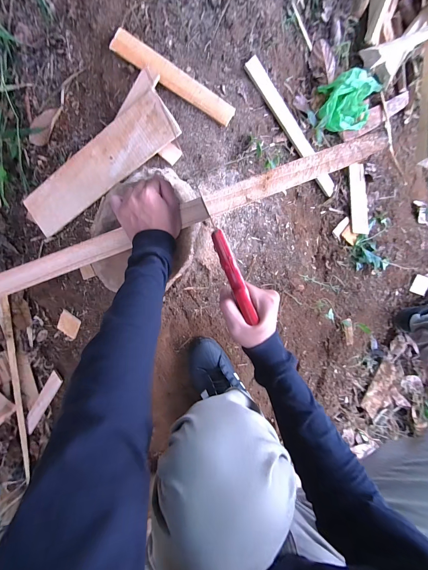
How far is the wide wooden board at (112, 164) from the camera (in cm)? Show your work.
Opposite edges: (30, 218), (168, 110)
Actual size ≈ 38.8 cm
Size in the image = √((168 - 30)² + (218 - 110)²) = 175 px
Focal length ≈ 260 px
Depth = focal length × actual size / size in the image = 260 × 38.8 / 175 = 57.6 cm
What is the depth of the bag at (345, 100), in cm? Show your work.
Opposite edges: (352, 67), (352, 131)
Actual size ≈ 17.2 cm
Size in the image = 131 - 67 = 64 px
Depth = focal length × actual size / size in the image = 260 × 17.2 / 64 = 69.9 cm
